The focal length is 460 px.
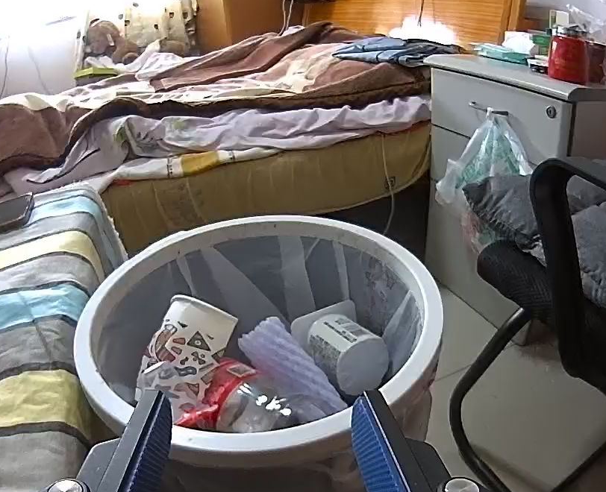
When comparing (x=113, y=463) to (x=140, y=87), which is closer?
(x=113, y=463)

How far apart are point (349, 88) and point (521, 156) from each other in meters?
0.467

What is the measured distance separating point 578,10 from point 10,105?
1.377 m

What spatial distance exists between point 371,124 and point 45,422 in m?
0.948

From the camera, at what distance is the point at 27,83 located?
2434 mm

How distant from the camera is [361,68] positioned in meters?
1.156

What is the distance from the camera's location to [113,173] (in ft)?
2.946

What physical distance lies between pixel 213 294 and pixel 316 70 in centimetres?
106.3

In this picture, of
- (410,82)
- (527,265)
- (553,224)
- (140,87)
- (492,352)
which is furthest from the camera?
(140,87)

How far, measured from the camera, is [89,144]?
35.57 inches

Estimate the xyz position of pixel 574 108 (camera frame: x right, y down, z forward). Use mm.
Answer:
(481, -250, 685)

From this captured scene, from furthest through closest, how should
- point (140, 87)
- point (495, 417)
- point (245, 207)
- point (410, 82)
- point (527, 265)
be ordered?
point (140, 87), point (410, 82), point (245, 207), point (495, 417), point (527, 265)

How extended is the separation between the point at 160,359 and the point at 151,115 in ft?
2.736

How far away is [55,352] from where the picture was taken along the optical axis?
25.7 centimetres

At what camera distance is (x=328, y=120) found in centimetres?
101.8

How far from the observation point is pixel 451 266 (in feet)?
3.642

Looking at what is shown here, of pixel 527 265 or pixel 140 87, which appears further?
pixel 140 87

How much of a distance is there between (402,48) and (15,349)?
1136 mm

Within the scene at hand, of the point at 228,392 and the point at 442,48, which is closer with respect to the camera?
the point at 228,392

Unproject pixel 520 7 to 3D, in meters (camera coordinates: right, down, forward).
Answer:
(0.618, -0.673, 1.059)

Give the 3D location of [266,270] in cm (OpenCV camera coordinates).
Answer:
(-3.2, 2.1, 40.3)

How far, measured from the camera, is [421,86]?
42.14 inches

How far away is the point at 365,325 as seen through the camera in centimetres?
38.5
